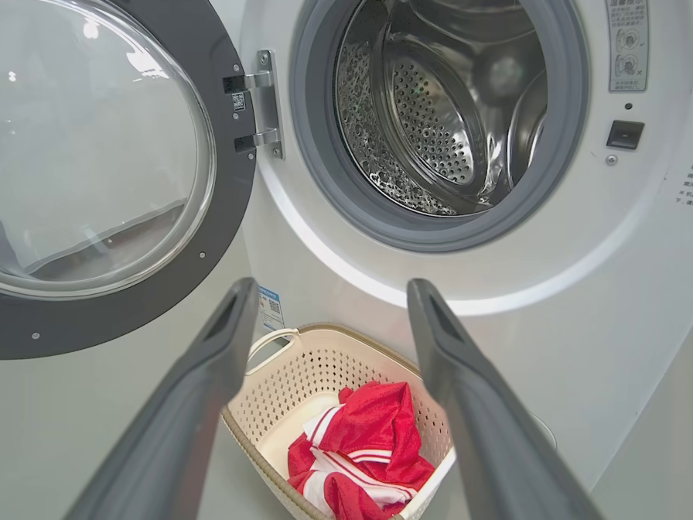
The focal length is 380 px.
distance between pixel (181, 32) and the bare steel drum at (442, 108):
47.3 cm
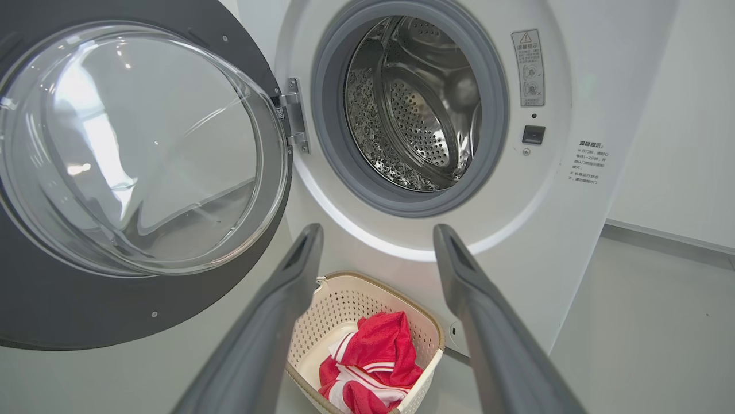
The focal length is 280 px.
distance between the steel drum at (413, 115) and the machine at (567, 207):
49.3 cm
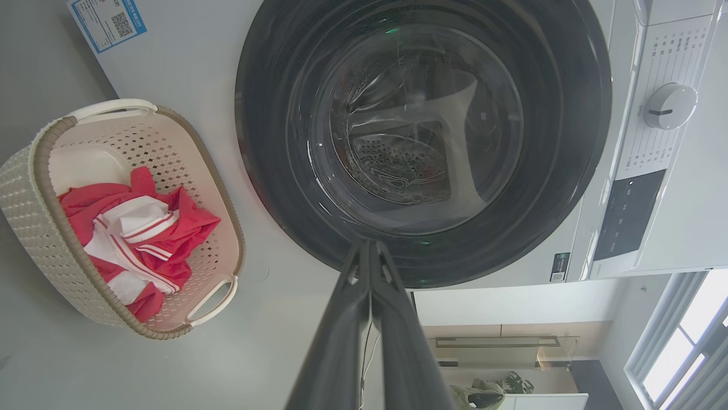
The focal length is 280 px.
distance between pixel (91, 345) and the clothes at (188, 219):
20.4 cm
